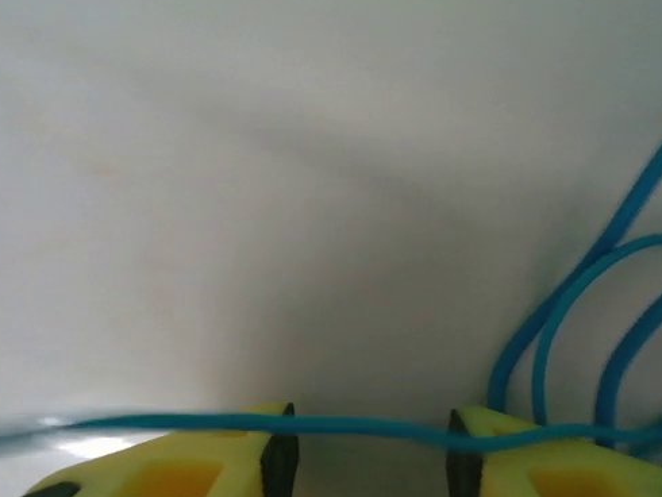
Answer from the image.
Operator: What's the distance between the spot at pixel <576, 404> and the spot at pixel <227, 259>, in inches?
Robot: 3 inches
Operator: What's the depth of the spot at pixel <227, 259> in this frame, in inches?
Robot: 4 inches
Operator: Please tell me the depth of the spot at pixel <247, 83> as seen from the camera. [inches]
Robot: 4 inches
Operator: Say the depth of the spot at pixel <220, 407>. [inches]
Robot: 4 inches
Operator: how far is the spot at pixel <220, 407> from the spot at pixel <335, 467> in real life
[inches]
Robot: 1 inch
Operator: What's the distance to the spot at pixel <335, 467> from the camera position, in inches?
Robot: 4 inches
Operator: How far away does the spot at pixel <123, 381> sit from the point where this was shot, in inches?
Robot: 4 inches
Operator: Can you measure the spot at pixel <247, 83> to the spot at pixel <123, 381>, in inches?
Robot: 2 inches
